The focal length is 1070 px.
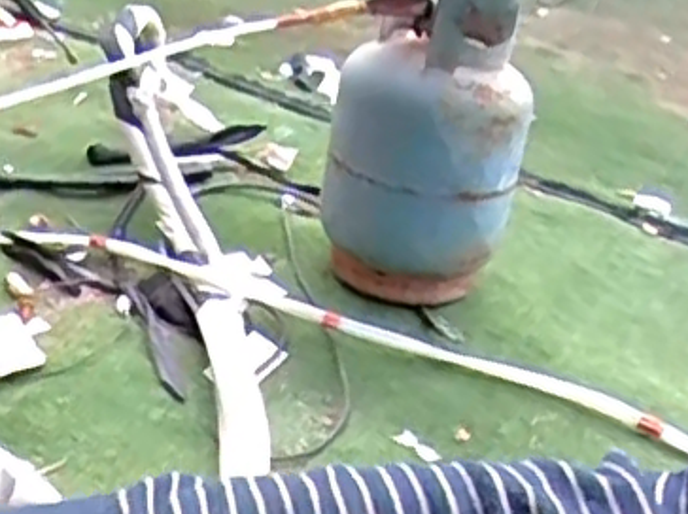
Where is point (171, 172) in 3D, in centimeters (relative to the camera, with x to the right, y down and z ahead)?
(-24.1, -11.8, 150.0)

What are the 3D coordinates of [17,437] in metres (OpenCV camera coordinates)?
(-0.346, 0.192, 1.141)

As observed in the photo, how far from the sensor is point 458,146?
1.31 m

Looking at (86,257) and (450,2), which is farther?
(86,257)

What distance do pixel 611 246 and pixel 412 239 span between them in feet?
1.42

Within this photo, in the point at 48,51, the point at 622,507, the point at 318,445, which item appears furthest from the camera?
the point at 48,51

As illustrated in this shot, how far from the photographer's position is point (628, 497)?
0.29 metres

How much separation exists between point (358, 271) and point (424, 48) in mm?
310

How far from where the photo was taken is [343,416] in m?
1.23

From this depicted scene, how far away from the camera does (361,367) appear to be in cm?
127.8

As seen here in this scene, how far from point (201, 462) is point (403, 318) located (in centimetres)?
33.1

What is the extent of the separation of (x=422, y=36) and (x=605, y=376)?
482 mm

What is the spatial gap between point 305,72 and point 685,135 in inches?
30.31

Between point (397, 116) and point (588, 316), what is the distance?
38.6 centimetres

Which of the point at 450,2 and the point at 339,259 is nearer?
the point at 450,2

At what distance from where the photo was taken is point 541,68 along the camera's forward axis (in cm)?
256.6

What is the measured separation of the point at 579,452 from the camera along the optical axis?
1203mm

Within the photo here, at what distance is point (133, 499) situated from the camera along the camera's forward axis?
11.38 inches

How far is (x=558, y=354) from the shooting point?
1346 mm

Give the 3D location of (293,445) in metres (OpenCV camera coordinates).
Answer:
(-0.056, 0.210, 1.194)

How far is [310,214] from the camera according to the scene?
1.56 m

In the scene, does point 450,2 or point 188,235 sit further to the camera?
point 188,235

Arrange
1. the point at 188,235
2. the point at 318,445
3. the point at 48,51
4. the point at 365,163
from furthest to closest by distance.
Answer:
the point at 48,51 > the point at 188,235 > the point at 365,163 > the point at 318,445
